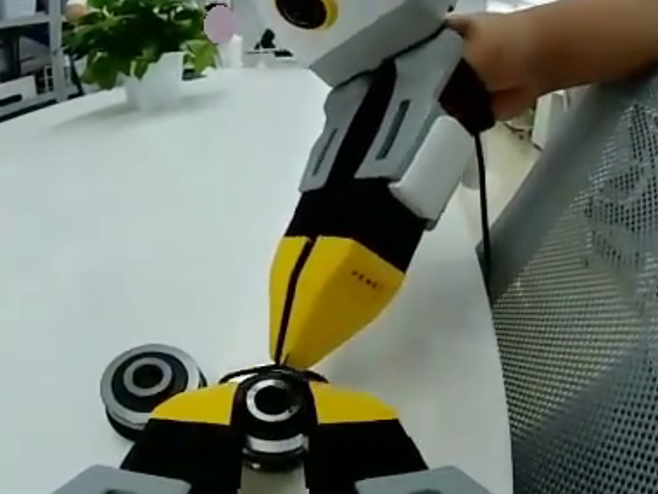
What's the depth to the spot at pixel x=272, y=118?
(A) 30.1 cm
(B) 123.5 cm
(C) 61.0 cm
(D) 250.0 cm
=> C
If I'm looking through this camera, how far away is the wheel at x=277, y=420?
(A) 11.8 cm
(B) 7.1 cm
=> A
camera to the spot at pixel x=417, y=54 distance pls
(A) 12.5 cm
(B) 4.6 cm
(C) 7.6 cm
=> A
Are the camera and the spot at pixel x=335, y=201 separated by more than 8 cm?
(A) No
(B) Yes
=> B
